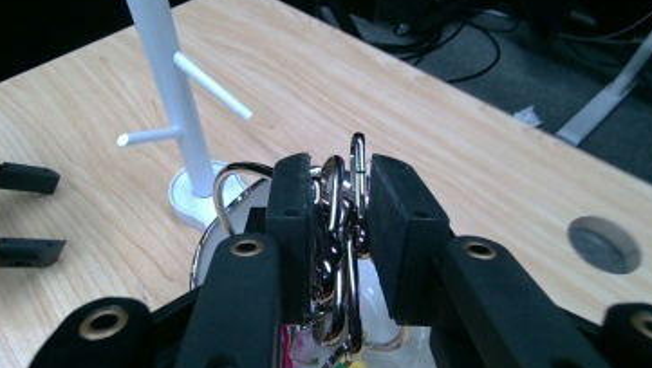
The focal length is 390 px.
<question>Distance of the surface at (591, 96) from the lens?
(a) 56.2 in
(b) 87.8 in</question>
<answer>a</answer>
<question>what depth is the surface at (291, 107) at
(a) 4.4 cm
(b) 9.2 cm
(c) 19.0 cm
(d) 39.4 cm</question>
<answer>d</answer>
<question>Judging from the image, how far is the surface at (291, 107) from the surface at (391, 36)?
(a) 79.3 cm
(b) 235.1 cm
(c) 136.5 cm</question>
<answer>c</answer>
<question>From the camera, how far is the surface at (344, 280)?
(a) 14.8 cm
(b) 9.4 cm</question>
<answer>b</answer>
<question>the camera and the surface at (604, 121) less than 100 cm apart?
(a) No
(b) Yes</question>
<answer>a</answer>
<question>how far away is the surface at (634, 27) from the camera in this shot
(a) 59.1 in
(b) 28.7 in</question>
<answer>a</answer>
